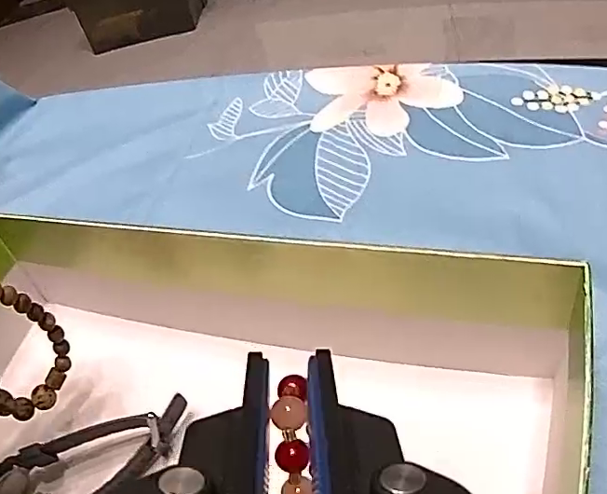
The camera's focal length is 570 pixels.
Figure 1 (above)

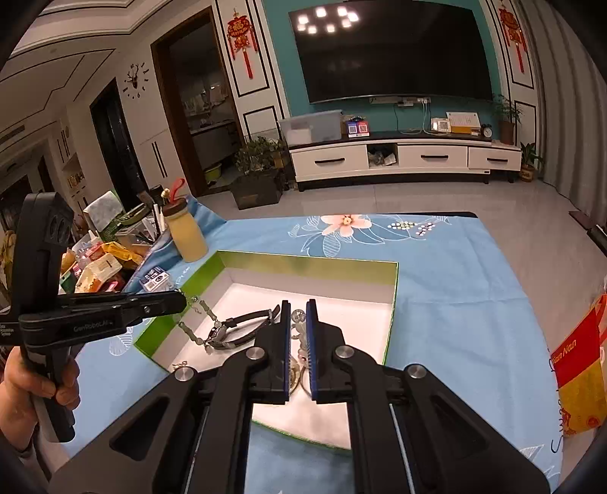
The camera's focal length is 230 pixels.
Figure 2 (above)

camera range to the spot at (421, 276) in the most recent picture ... 1.0 ft
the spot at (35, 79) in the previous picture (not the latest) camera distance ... 5.6 ft
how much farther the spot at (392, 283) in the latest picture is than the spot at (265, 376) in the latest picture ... 0.6 ft
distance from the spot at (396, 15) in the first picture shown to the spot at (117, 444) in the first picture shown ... 4.8 ft
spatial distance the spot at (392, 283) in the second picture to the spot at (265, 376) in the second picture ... 0.8 ft
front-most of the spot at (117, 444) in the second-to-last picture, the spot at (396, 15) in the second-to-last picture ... The spot at (117, 444) in the second-to-last picture
